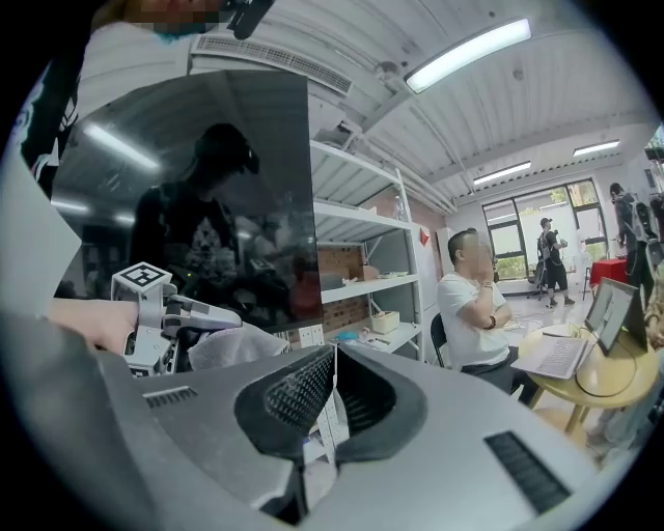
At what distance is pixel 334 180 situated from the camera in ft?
3.888

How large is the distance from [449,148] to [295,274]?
3151 millimetres

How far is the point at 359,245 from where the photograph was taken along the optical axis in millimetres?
1788

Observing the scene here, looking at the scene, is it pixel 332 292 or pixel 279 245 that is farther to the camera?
pixel 332 292

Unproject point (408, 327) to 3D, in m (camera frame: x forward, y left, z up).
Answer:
(1.201, -0.611, -0.515)

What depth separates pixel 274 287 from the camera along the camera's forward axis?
0.856ft

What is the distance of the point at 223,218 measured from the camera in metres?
0.224

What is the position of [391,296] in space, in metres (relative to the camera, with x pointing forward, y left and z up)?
(1.538, -0.573, -0.306)

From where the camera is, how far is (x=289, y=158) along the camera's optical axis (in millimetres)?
277

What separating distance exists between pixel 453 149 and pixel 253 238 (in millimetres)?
3189

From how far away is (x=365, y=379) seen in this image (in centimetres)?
7.2

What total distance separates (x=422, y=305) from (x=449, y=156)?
9.008 feet

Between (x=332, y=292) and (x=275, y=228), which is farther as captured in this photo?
(x=332, y=292)

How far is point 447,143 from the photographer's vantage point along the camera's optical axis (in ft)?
5.726

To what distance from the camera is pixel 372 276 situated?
121.3 cm

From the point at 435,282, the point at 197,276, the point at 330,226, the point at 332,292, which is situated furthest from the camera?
the point at 435,282

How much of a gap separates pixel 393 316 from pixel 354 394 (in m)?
1.239
